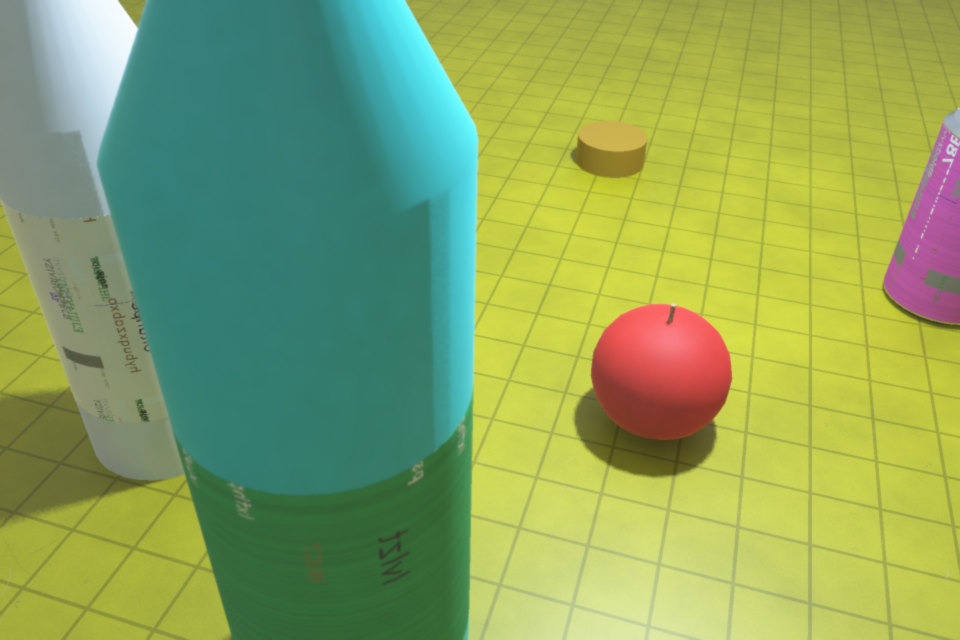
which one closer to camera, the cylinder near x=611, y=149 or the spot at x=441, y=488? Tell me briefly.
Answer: the spot at x=441, y=488
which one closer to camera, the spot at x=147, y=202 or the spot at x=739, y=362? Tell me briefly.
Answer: the spot at x=147, y=202
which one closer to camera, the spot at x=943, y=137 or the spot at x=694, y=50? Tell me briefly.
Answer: the spot at x=943, y=137
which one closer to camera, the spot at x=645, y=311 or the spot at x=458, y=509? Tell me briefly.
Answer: the spot at x=458, y=509
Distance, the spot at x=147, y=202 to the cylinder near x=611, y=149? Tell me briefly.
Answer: 53.2 cm
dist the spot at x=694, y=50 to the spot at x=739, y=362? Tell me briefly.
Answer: It comes to 51.9 cm.
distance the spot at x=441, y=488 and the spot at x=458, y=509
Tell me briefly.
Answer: roughly 2.1 cm
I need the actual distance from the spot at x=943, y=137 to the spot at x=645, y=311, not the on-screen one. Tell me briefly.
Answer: About 21.7 cm apart.
